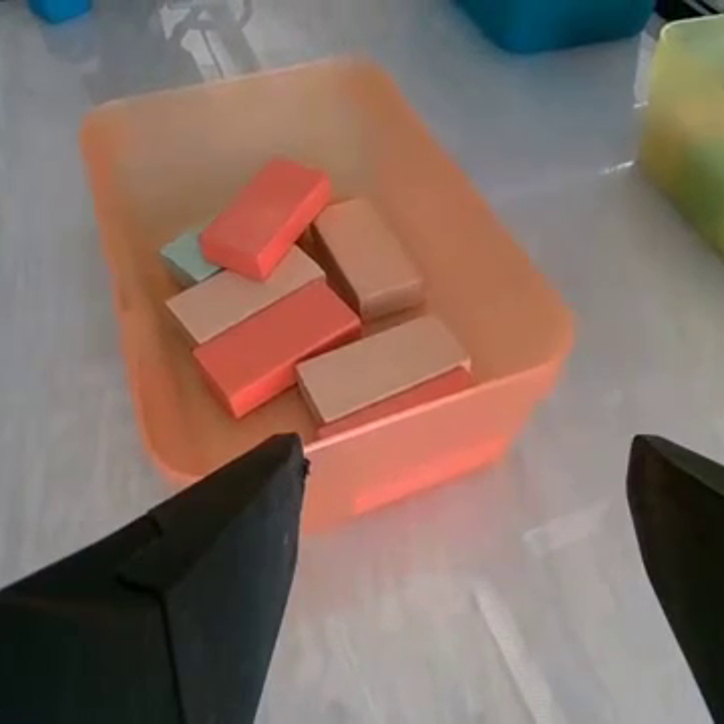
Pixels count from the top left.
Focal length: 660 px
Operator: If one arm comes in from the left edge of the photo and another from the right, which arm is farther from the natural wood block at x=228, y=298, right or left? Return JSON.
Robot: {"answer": "right"}
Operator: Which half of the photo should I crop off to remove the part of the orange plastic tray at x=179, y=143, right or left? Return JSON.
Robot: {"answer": "left"}
